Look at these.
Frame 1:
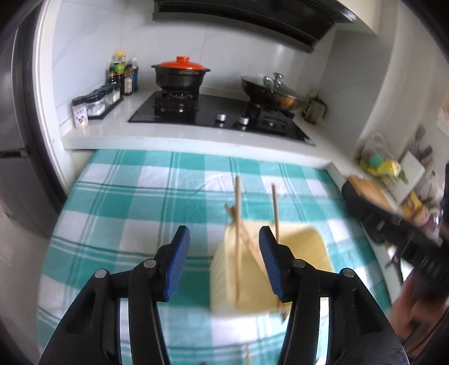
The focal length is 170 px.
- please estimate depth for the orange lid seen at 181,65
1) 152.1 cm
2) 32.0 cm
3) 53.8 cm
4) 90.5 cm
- 3
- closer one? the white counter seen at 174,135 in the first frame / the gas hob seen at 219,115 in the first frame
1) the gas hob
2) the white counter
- 2
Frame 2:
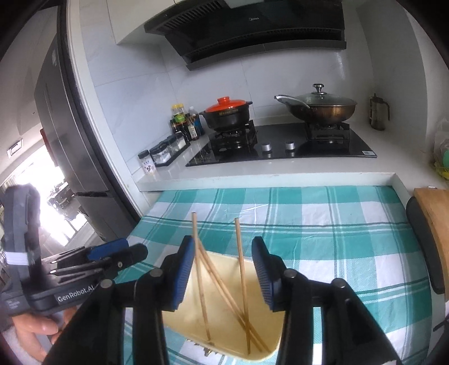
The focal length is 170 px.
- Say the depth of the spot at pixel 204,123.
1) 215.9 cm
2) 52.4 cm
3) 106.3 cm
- 3
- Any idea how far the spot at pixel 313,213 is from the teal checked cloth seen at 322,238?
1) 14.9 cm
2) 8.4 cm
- 2
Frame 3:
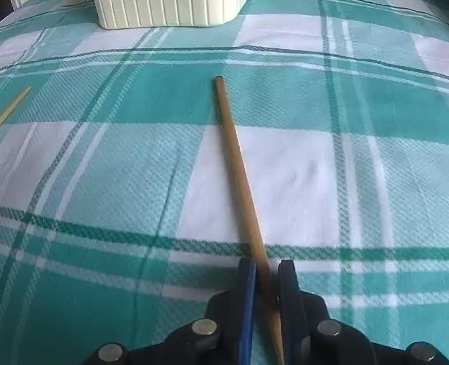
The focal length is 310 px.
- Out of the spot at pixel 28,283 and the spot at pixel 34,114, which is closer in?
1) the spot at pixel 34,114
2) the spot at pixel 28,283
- 2
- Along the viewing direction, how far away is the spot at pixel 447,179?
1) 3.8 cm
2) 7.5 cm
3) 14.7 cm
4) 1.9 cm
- 3
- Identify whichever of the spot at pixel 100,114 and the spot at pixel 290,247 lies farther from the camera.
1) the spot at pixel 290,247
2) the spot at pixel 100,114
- 2
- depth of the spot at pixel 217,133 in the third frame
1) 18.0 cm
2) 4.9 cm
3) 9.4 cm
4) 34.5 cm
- 1
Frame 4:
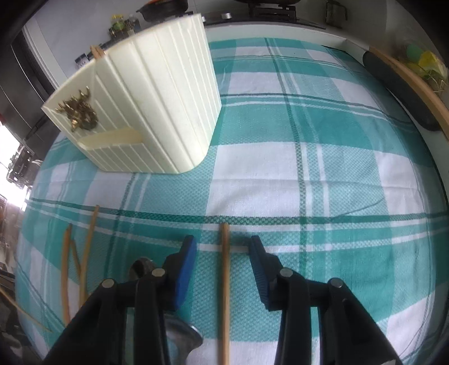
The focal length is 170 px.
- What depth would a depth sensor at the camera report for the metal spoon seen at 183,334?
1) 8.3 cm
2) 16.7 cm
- 1
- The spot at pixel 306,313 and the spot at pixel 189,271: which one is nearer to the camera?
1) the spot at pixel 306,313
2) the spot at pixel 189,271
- 1
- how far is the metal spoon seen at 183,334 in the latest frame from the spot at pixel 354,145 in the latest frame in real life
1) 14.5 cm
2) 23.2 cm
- 2
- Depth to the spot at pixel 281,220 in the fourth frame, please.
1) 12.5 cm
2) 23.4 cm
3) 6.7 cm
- 1
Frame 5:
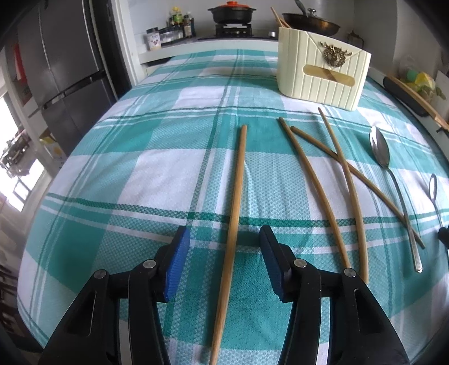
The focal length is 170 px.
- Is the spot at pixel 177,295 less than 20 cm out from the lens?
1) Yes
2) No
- 1
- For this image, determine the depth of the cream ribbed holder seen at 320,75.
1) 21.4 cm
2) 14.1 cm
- 1
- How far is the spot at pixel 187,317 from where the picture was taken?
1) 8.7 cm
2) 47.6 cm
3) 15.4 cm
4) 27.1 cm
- 1
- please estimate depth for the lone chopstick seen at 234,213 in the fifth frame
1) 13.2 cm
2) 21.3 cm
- 1
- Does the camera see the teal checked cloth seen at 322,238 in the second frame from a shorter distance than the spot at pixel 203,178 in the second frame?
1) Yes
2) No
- 1
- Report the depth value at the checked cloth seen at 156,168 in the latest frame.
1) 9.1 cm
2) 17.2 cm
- 2
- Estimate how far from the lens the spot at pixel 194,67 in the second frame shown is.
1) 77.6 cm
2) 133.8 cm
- 1
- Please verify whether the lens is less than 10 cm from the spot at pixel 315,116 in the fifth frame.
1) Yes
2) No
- 2
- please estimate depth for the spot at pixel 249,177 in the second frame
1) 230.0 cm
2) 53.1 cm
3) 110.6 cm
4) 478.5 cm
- 2
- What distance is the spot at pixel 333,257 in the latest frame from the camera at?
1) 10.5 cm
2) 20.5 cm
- 1
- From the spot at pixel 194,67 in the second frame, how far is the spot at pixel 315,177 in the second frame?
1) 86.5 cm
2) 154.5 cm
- 1
